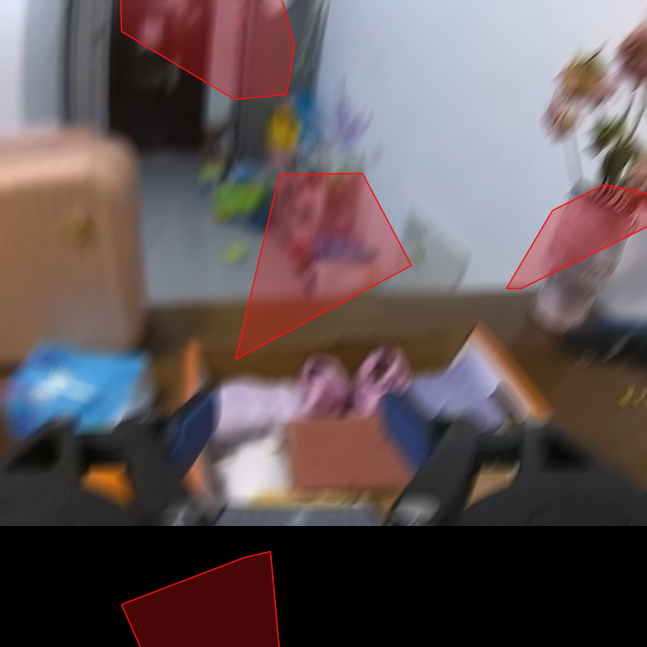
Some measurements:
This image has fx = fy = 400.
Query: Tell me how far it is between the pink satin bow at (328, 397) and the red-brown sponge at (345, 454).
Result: Straight-line distance, the pink satin bow at (328, 397) to the red-brown sponge at (345, 454): 0.2 feet.
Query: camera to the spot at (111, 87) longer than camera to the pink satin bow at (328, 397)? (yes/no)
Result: yes
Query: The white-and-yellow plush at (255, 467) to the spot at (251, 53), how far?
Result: The vector from the white-and-yellow plush at (255, 467) to the spot at (251, 53) has a length of 9.4 feet.
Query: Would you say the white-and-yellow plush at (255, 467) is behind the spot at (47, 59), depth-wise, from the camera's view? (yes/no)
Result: no
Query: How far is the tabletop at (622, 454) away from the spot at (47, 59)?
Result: The distance from the tabletop at (622, 454) to the spot at (47, 59) is 11.1 feet.
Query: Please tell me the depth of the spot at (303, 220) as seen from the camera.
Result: Along the camera's viewing axis, the spot at (303, 220) is 7.3 feet out.
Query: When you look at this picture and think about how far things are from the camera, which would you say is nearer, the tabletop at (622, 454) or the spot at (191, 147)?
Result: Of the tabletop at (622, 454) and the spot at (191, 147), the shallower in depth is the tabletop at (622, 454).
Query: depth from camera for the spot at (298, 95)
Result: The distance from the camera to the spot at (298, 95) comes out to 8.7 feet.
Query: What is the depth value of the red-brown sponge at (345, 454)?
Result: Seen from the camera, the red-brown sponge at (345, 454) lies at a depth of 1.0 feet.
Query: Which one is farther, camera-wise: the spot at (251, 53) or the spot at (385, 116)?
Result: Of the spot at (251, 53) and the spot at (385, 116), the more distant from the viewpoint is the spot at (251, 53).
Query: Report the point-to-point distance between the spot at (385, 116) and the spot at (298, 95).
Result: Between the spot at (385, 116) and the spot at (298, 95), the distance is 3.6 feet.
